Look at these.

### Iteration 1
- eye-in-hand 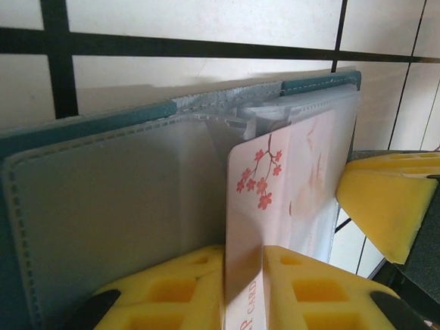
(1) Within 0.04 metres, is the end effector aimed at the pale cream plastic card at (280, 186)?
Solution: yep
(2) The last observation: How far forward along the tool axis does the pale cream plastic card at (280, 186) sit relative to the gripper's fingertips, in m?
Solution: about 0.007 metres

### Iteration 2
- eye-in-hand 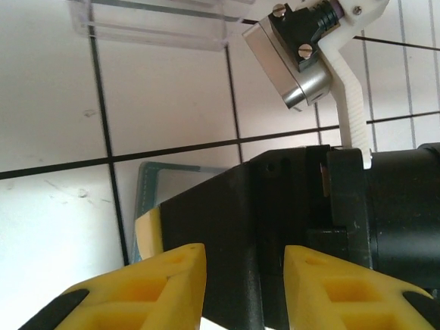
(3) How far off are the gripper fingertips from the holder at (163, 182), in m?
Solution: about 0.126 metres

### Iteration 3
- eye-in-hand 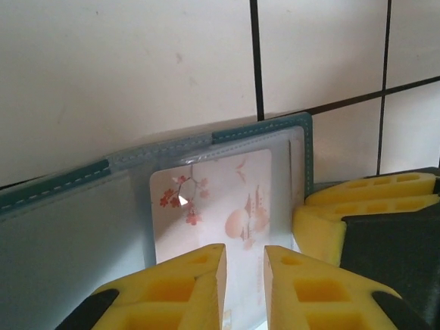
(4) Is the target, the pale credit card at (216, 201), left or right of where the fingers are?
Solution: left
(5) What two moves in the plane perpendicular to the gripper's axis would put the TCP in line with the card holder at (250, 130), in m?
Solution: right: 0.002 metres / up: 0.021 metres
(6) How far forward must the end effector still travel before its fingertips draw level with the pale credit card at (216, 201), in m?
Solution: about 0.028 metres

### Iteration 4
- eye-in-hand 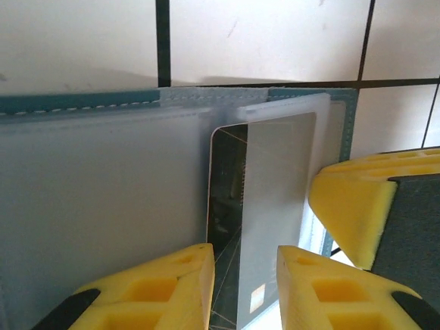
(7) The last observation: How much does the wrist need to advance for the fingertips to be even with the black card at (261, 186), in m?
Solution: about 0.029 metres
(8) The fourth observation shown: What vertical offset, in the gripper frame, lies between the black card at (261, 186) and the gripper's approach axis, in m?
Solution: up: 0.008 metres
